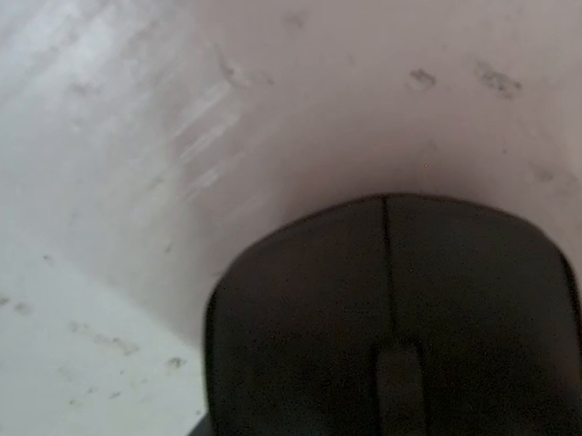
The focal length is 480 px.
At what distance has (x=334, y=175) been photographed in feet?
0.254

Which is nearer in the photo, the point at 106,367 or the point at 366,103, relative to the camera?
the point at 366,103

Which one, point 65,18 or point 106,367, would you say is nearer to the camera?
point 65,18

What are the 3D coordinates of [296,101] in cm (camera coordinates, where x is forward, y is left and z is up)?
(7.1, -0.1, 1.6)

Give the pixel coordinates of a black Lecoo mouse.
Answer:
(394, 379)

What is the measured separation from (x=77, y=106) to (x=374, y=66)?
0.138 feet

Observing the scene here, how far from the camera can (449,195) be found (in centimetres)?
7.8

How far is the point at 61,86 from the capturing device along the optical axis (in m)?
0.074

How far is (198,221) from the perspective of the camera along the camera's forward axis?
3.34 inches

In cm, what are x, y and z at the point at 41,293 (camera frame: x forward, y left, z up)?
(9.6, 4.0, -1.1)

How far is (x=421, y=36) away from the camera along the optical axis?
6.3cm

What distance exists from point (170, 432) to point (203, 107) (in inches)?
2.86

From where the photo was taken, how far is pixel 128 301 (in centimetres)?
9.6

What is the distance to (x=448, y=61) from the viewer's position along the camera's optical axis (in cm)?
6.5

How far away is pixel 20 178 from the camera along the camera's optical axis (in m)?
0.083

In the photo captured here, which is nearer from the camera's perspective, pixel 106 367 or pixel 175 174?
pixel 175 174
